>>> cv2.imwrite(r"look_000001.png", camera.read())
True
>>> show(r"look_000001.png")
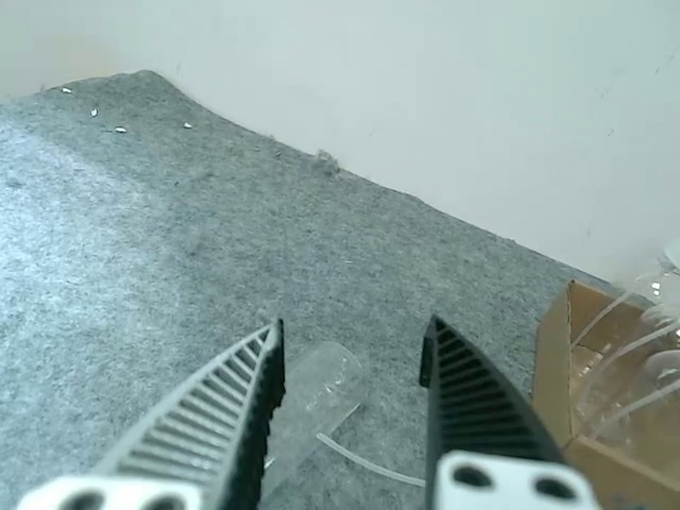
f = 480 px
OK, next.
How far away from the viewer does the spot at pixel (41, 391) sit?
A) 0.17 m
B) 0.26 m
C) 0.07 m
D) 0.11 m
B
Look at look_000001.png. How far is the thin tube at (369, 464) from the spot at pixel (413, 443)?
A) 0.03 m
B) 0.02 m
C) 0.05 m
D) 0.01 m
A
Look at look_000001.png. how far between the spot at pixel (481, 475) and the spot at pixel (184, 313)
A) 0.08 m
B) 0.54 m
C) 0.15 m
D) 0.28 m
D
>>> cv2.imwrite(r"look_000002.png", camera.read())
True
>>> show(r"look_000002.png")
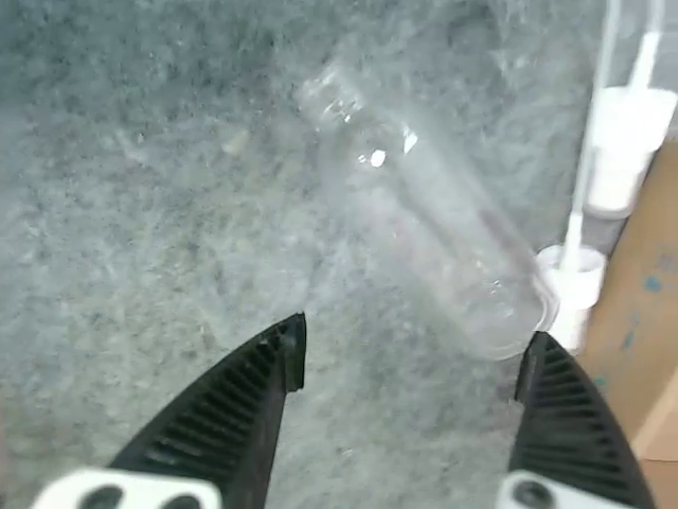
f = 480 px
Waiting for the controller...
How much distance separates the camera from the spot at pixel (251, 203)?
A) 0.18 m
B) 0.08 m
A
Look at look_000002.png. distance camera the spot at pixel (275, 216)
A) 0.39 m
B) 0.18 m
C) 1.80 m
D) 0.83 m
B
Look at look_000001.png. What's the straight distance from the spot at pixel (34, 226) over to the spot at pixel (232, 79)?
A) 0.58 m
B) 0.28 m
B
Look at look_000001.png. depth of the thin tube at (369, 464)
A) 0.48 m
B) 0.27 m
B
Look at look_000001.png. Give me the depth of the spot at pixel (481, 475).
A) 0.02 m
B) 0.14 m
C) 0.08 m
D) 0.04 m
C
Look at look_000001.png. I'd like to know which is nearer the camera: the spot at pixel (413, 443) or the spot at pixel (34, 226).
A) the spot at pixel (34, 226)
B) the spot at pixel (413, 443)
B
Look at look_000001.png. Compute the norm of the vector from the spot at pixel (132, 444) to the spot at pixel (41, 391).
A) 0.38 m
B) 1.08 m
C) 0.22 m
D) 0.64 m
C
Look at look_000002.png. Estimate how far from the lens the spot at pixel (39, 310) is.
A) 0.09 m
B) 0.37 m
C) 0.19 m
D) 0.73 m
C
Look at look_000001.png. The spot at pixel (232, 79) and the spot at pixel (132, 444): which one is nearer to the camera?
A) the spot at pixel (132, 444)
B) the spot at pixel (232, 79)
A
